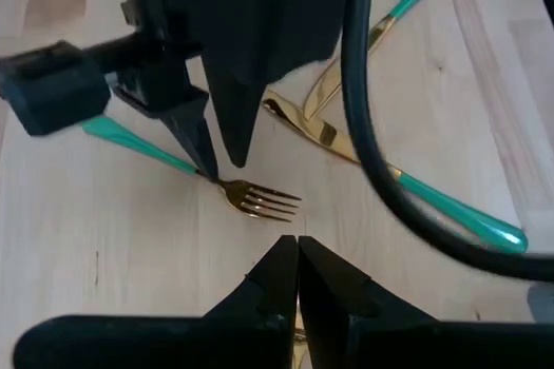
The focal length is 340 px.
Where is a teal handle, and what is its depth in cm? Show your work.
Pixel: (496, 232)
Opposite edges: (404, 189), (526, 248)
Apparent size = √((526 - 404)² + (248 - 189)²) = 136 px
True size ≈ 9.3 cm
Depth = focal length × true size / apparent size = 340 × 9.3 / 136 = 23.3 cm
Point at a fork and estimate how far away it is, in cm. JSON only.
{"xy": [252, 198], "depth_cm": 24.3}
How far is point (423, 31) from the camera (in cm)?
30.3
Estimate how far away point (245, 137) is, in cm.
21.2
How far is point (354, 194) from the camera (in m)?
0.249
